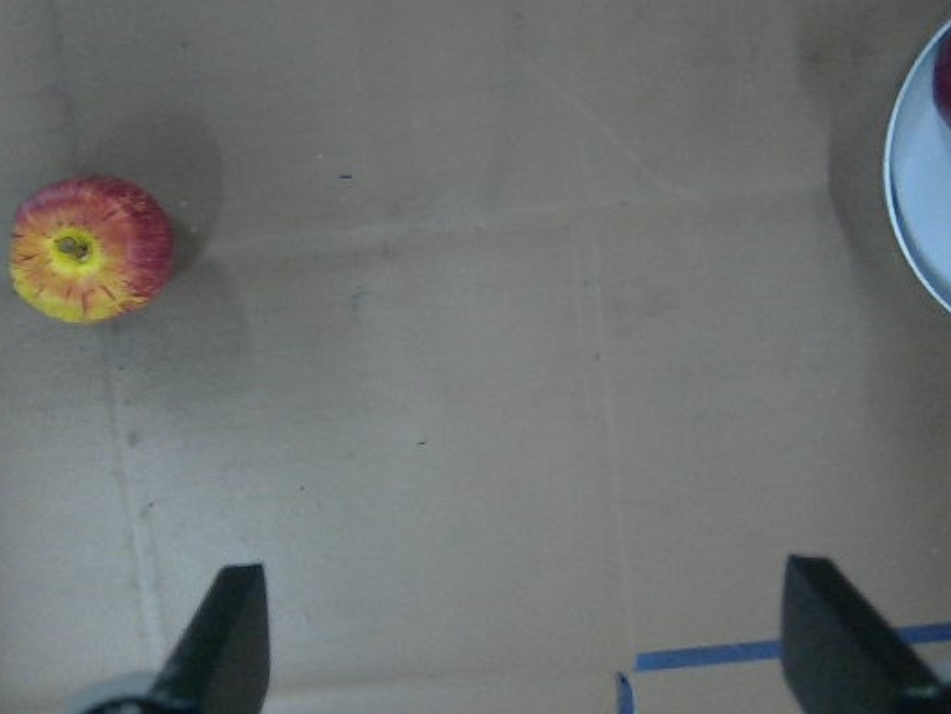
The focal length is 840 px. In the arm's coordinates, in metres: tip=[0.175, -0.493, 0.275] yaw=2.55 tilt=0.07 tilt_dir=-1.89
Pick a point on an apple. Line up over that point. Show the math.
Apple: pixel (92, 254)
Going straight down, the gripper lands at: (493, 376)
Error right in the picture ≈ -0.177 m
Error up in the picture ≈ 0.066 m
Picture right, in the arm's axes = (cos(yaw), sin(yaw)) = (cos(2.55), sin(2.55)) = (-0.830, 0.558)
Picture up, in the arm's axes = (-sin(yaw), cos(yaw)) = (-0.558, -0.830)
Move = error right * picture right + error up * picture up = -0.177 * (-0.830, 0.558) + 0.066 * (-0.558, -0.830) = (0.110, -0.154) m
Target = tip + move = (0.175, -0.493) + (0.110, -0.154) = (0.285, -0.647) m
Distance to move = sqrt(0.110^2 + (-0.154)^2) = 0.189 m
Lined up already (within 0.02 m)? 0.189 >= 0.02, so no
